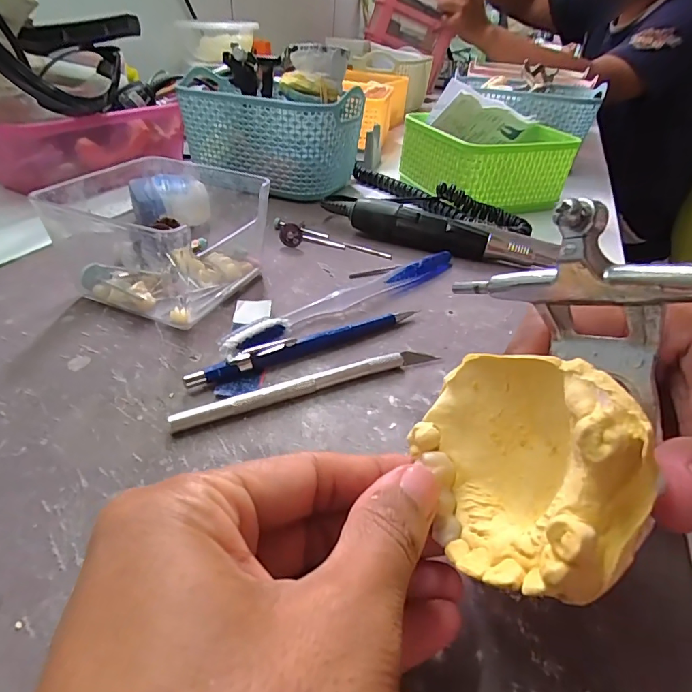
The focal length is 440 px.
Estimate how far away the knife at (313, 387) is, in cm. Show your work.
Opposite edges: (169, 424), (423, 353)
Actual size parallel to the image plane ≈ 12.6 cm
Size in the image = √((423 − 169)² + (424 − 353)²) = 264 px
Distance = focal length × actual size / size in the image = 440 × 12.6 / 264 = 21.0 cm
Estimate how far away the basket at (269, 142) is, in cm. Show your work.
Opposite edges: (176, 94), (362, 119)
Actual size parallel to the image plane ≈ 18.5 cm
Size in the image = √((362 − 176)² + (119 − 94)²) = 188 px
Distance = focal length × actual size / size in the image = 440 × 18.5 / 188 = 43.3 cm
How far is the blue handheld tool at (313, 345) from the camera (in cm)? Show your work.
Opposite edges: (183, 385), (413, 311)
Actual size parallel to the image plane ≈ 12.7 cm
Size in the image = √((413 − 183)² + (385 − 311)²) = 242 px
Distance = focal length × actual size / size in the image = 440 × 12.7 / 242 = 23.1 cm
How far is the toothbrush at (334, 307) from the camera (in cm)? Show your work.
Opposite edges: (220, 348), (450, 260)
Actual size parallel to the image plane ≈ 15.2 cm
Size in the image = √((450 − 220)² + (348 − 260)²) = 246 px
Distance = focal length × actual size / size in the image = 440 × 15.2 / 246 = 27.2 cm
